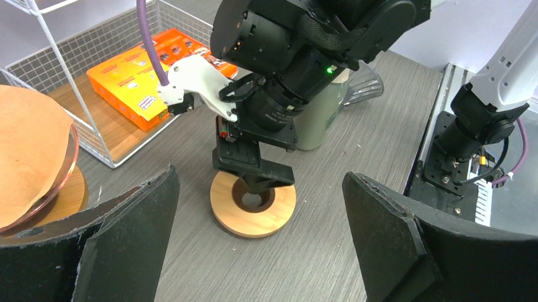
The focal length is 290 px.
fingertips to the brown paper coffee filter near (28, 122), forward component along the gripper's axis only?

67 millimeters

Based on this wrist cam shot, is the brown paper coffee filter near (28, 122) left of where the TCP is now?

Yes

